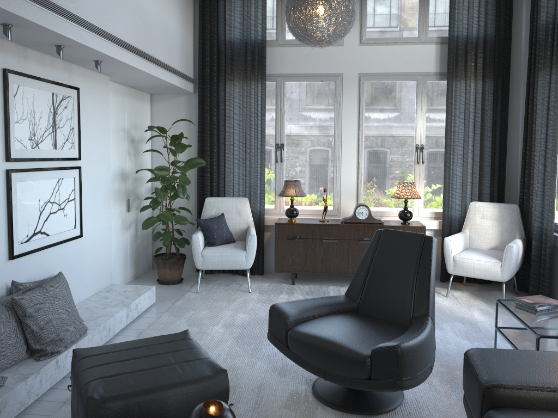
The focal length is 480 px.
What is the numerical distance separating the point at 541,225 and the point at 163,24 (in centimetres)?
363

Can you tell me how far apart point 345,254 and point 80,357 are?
2.86 meters

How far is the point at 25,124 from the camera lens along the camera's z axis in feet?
9.44

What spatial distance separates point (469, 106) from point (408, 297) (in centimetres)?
271

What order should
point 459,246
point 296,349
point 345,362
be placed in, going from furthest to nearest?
point 459,246
point 296,349
point 345,362

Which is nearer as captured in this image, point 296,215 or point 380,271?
point 380,271

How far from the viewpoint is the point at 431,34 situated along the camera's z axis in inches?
189

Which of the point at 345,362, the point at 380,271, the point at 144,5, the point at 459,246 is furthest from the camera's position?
the point at 459,246

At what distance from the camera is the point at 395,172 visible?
4.93 meters

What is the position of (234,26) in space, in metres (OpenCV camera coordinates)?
(-0.45, -1.64, 4.86)

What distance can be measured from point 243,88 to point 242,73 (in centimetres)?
15

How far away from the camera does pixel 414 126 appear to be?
4.87 metres

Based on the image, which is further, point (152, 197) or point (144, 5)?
point (152, 197)

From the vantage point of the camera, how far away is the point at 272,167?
16.6ft

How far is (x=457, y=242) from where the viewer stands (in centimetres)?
435

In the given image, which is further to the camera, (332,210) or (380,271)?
(332,210)

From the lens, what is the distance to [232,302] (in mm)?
4075

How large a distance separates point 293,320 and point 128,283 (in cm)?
265

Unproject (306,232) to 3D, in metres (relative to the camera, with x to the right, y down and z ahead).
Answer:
(0.26, 0.40, 4.56)

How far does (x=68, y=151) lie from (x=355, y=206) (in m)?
2.61

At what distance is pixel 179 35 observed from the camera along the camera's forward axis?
4.53 m

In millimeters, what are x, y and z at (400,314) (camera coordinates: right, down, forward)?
(662, 682, 2637)

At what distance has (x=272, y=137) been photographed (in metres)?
5.05
